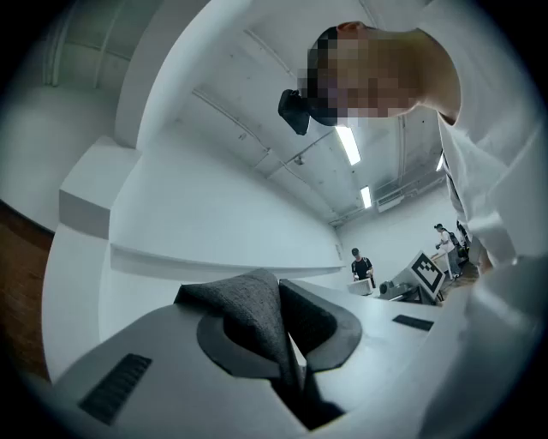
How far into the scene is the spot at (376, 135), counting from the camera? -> 208 cm.
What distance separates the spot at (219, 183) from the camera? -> 158 cm.
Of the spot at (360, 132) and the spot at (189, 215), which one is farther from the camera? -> The spot at (360, 132).
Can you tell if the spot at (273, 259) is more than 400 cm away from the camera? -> Nope.
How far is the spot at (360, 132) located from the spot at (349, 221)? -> 362 cm.
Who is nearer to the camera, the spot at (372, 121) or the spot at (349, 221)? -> The spot at (372, 121).
